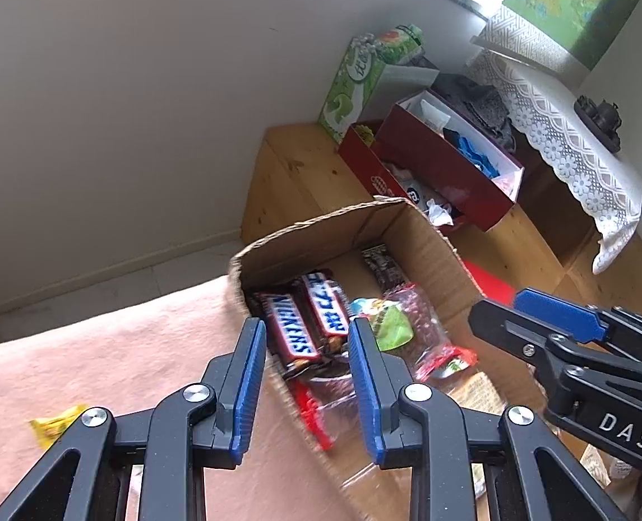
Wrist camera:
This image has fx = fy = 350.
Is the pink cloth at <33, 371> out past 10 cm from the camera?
yes

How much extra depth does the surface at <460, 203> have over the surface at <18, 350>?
50 cm

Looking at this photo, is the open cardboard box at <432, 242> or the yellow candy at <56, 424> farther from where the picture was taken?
the open cardboard box

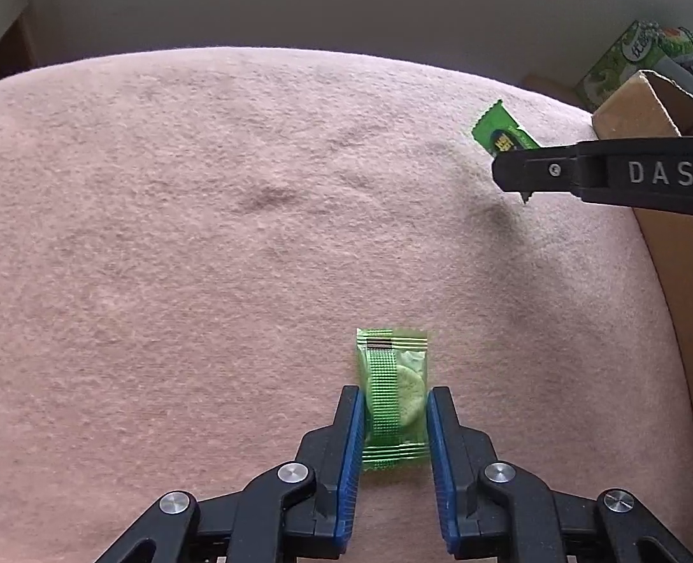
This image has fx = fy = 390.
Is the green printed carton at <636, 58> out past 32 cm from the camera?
yes

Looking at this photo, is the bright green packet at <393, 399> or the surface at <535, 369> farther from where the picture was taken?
the surface at <535, 369>

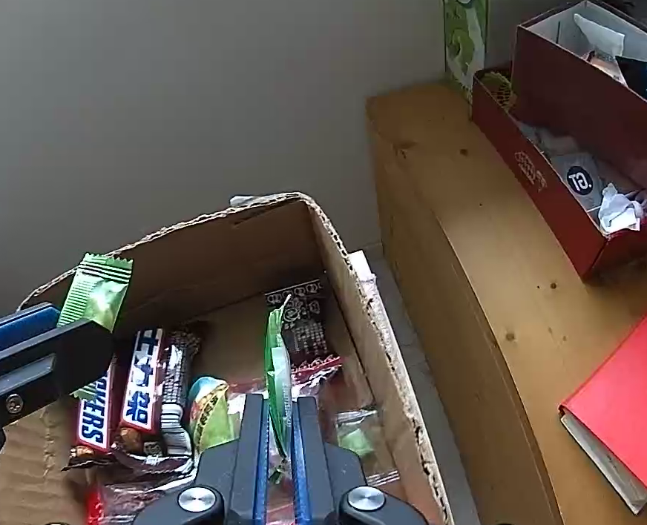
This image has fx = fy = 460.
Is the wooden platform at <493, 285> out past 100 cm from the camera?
no

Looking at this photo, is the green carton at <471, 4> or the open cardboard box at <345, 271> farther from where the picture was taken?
the green carton

